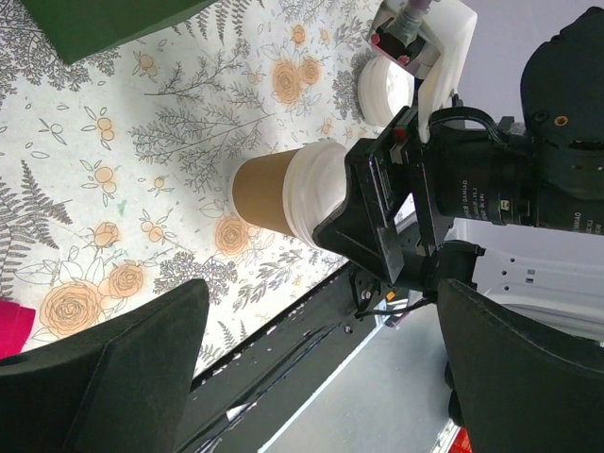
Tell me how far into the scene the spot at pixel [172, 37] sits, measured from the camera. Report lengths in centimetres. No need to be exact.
34 cm
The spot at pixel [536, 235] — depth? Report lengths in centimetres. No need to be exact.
76 cm
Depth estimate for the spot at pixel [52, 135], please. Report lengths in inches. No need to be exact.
11 in
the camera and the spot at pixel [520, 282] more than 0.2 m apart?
yes
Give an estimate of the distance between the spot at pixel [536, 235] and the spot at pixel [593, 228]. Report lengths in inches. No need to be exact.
25 in
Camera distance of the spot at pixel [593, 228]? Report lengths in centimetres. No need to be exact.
20 cm
